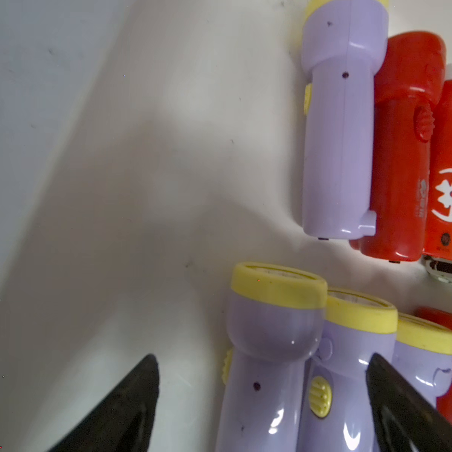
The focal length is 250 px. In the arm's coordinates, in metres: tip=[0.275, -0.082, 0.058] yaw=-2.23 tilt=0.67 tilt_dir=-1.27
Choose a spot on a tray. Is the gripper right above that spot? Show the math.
Tray: at (135, 195)
Where the gripper would land: (254, 357)
Error right in the picture ≈ -0.045 m
Error up in the picture ≈ 0.063 m
Picture right, in the arm's axes = (cos(yaw), sin(yaw)) = (cos(-2.23), sin(-2.23)) = (-0.612, -0.790)
Picture up, in the arm's axes = (-sin(yaw), cos(yaw)) = (0.790, -0.612)
Move = error right × picture right + error up × picture up = -0.045 × (-0.612, -0.790) + 0.063 × (0.790, -0.612) = (0.077, -0.003) m
Goal = tip + move = (0.275, -0.082) + (0.077, -0.003) = (0.352, -0.085) m
Length of the move = √(0.077² + (-0.003)²) = 0.077 m
Lined up (within 0.02 m)? 0.077 ≥ 0.02, so no
